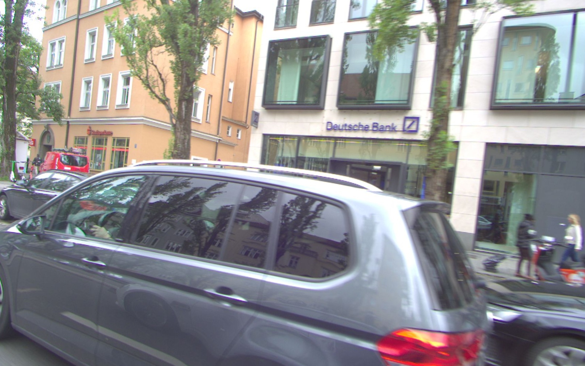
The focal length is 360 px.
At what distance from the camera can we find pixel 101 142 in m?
27.6

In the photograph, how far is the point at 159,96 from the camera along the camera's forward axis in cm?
1234

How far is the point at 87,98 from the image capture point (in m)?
28.7

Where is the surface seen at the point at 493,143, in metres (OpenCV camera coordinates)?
(7.38, -1.36, 13.64)

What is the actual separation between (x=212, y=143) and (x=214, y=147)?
0.36 meters

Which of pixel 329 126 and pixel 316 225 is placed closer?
pixel 316 225

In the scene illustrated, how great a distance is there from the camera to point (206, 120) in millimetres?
28237

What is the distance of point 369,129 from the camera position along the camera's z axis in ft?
50.6

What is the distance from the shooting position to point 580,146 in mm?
12535

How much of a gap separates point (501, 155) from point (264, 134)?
33.1ft

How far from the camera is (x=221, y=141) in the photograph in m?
29.8

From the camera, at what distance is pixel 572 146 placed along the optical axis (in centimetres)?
1270

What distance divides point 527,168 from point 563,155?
110 centimetres

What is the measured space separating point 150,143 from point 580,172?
22.8 meters

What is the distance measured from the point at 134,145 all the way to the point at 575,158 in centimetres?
2342

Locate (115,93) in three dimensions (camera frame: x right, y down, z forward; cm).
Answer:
(-1306, -629, 2579)

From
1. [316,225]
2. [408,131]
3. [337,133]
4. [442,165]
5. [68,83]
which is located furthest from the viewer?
[68,83]

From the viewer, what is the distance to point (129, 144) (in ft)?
79.8

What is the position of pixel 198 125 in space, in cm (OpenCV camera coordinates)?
(-736, -434, 2762)

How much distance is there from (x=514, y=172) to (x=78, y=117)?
2998 centimetres

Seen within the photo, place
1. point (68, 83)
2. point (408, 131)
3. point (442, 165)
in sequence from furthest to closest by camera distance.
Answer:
point (68, 83), point (408, 131), point (442, 165)

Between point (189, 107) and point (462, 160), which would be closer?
point (189, 107)

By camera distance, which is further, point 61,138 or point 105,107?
point 61,138
